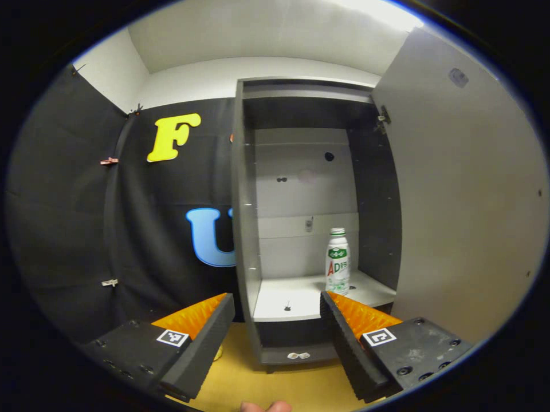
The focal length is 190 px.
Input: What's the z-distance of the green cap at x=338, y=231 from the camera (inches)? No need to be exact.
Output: 17
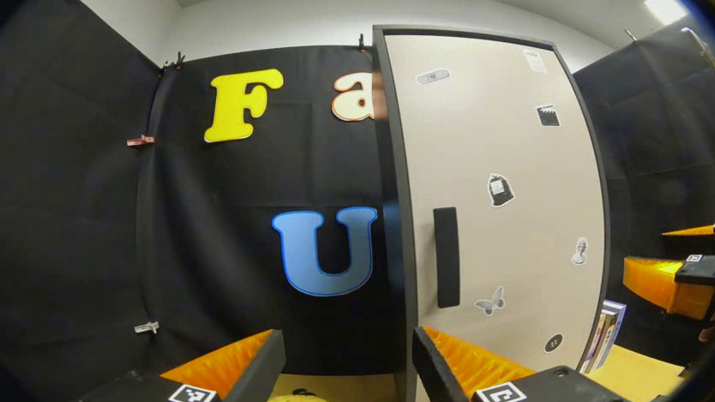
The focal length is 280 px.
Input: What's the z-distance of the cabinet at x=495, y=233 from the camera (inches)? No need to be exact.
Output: 14
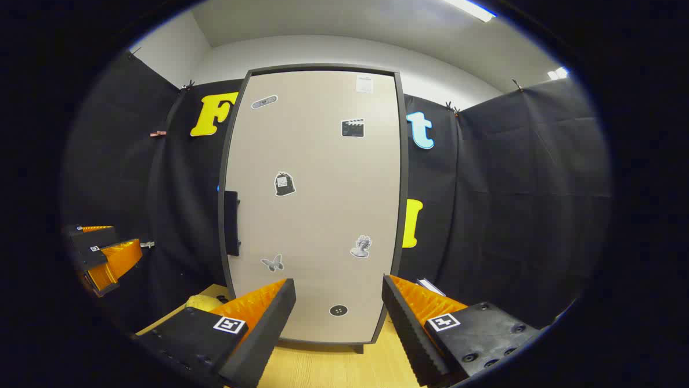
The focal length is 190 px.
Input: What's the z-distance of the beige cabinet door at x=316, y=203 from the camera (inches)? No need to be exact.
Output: 15
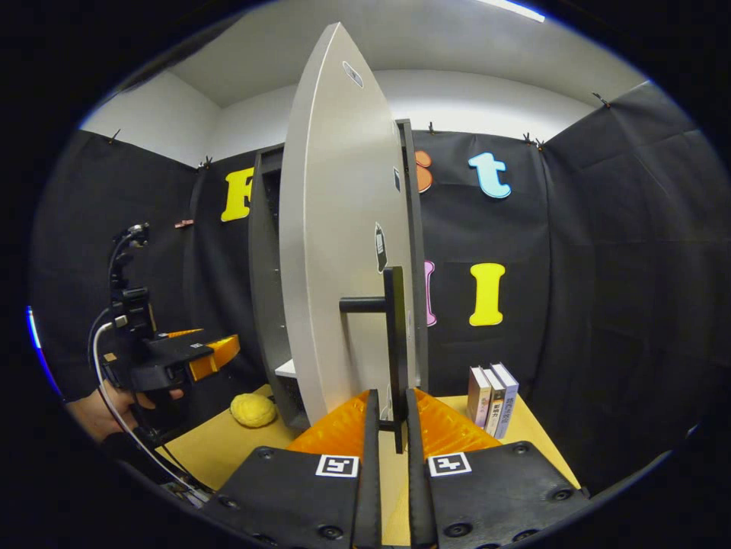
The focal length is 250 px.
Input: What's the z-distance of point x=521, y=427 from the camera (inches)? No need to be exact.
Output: 20
